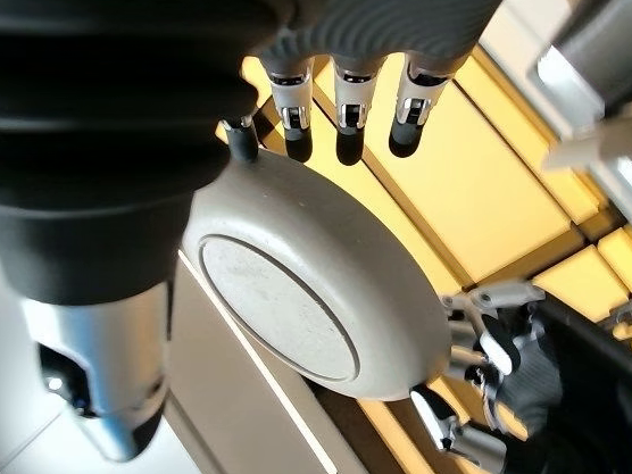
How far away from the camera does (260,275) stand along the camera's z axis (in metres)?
0.199

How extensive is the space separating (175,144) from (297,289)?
0.137m

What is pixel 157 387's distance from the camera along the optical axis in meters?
0.085

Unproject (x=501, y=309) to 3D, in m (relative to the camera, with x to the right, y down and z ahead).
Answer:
(0.114, 0.045, 0.228)

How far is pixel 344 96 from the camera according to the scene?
0.510 feet

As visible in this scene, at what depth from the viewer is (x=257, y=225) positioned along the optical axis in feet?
0.569

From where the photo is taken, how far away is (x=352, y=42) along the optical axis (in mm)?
87

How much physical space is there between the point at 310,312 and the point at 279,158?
0.084m

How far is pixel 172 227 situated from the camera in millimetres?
66

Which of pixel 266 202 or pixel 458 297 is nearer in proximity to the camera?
pixel 266 202

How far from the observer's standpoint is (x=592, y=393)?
0.660 feet

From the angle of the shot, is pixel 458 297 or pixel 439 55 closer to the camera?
pixel 439 55

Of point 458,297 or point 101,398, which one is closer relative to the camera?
point 101,398

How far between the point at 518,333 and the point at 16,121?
250 millimetres

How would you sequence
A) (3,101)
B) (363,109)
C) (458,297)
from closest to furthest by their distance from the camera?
1. (3,101)
2. (363,109)
3. (458,297)

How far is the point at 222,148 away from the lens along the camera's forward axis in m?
0.068

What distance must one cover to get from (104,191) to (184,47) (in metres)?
0.024

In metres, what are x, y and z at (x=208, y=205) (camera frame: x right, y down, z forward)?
(-0.054, -0.016, 0.180)

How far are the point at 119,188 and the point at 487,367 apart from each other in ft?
0.819

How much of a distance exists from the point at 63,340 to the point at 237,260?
13.4 cm

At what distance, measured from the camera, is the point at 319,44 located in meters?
0.089

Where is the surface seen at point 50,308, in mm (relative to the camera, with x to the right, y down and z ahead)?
(-48, 13, 63)

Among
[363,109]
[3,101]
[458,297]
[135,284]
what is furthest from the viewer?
[458,297]
